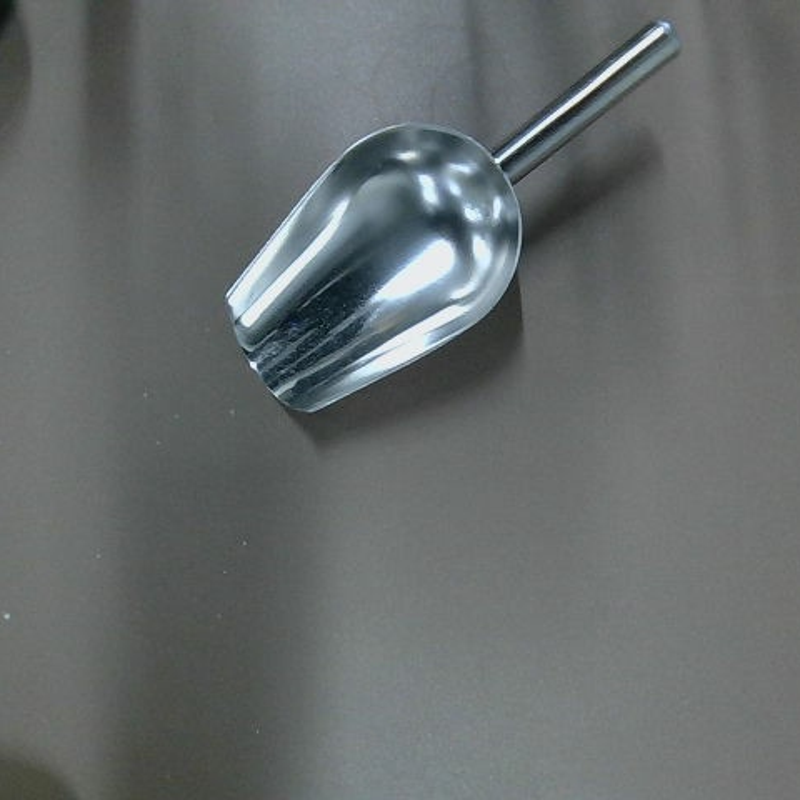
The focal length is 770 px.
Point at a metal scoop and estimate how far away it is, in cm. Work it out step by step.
Position in the image: (395, 254)
Endpoints: (391, 128), (518, 255)
Apparent span = sqrt((518 - 391)^2 + (255 - 128)^2) = 180 px
Real span: about 8.0 cm
Distance from the camera = focal length * real span / apparent span = 770 * 8.0 / 180 = 34.2 cm
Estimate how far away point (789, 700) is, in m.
0.35
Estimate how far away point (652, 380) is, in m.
0.37
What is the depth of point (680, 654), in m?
0.35
